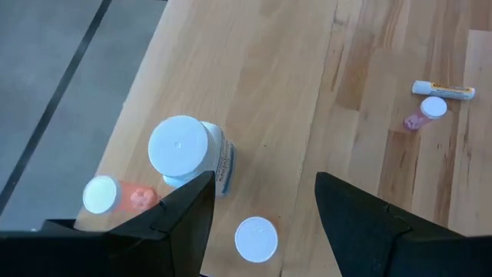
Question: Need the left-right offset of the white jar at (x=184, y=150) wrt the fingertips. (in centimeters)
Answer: left by 4.8 cm

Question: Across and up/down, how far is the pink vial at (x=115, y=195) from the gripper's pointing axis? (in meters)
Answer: left by 0.102 m; down by 0.039 m

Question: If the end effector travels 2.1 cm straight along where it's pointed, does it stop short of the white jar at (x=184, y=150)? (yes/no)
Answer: yes

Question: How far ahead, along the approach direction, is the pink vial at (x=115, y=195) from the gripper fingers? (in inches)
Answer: 2.0 in

